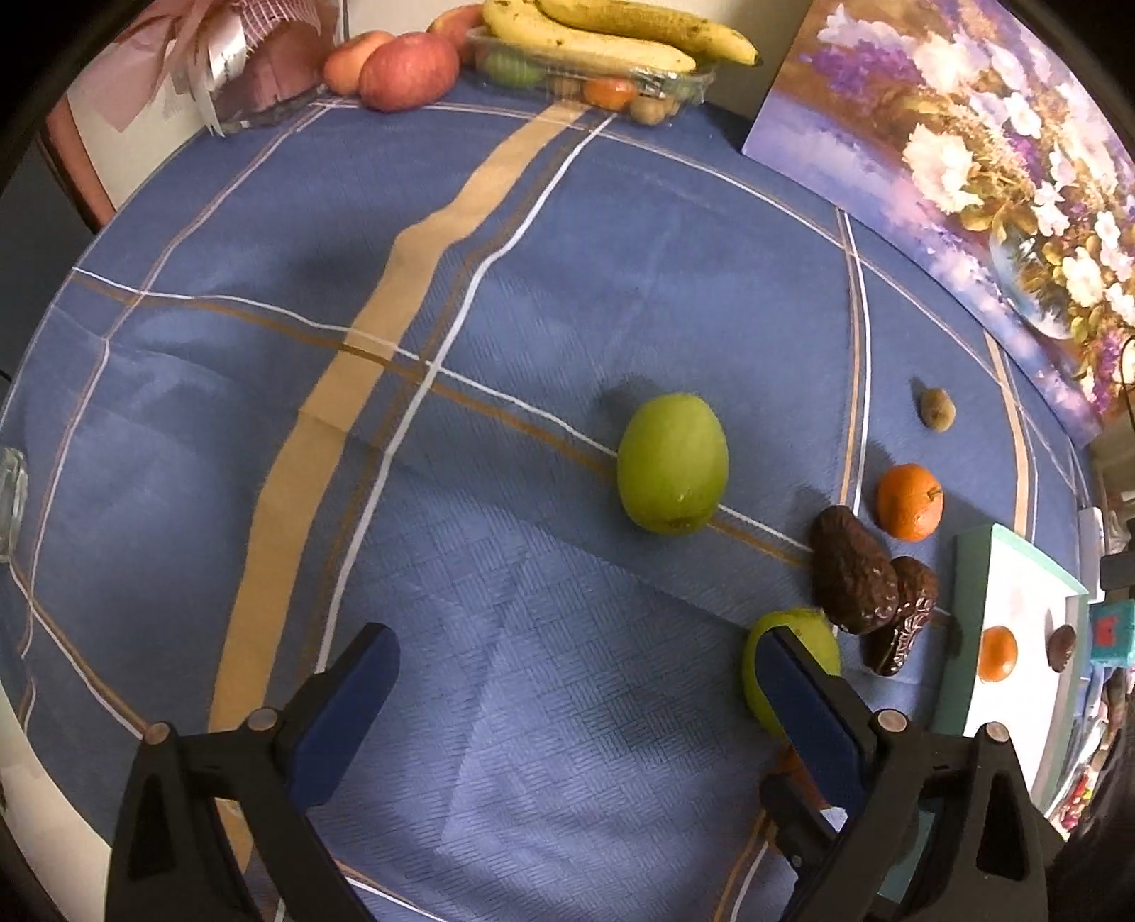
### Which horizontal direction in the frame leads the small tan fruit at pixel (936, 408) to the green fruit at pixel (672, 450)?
left

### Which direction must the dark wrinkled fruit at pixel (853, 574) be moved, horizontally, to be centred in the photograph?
left

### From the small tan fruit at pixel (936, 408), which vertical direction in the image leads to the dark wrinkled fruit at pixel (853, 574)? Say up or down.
down

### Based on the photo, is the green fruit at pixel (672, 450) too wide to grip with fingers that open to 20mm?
yes

